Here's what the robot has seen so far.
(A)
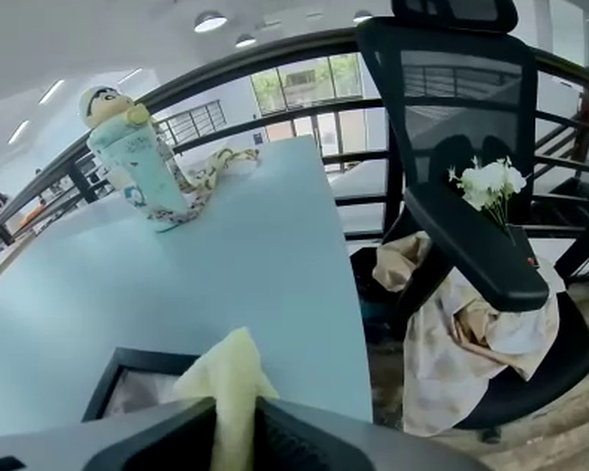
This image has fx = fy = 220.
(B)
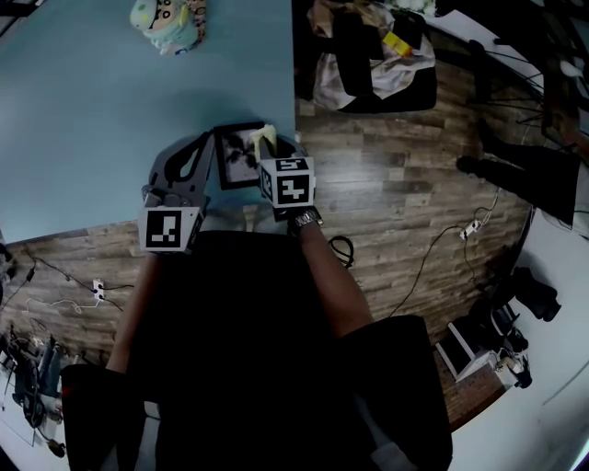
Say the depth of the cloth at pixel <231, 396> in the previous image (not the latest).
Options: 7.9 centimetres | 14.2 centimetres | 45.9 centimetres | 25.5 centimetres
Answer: 7.9 centimetres
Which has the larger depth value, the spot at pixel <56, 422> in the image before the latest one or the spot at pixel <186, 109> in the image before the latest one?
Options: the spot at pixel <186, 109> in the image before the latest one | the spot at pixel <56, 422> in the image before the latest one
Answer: the spot at pixel <186, 109> in the image before the latest one
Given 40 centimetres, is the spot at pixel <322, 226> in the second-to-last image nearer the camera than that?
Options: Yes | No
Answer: Yes
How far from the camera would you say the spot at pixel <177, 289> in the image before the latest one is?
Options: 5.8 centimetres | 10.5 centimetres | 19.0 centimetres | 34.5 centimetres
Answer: 19.0 centimetres
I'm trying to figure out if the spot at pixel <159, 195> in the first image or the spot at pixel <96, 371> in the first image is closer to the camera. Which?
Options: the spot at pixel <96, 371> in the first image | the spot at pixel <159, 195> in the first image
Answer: the spot at pixel <96, 371> in the first image
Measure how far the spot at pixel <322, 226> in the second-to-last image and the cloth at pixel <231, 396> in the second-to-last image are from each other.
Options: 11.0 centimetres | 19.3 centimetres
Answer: 19.3 centimetres
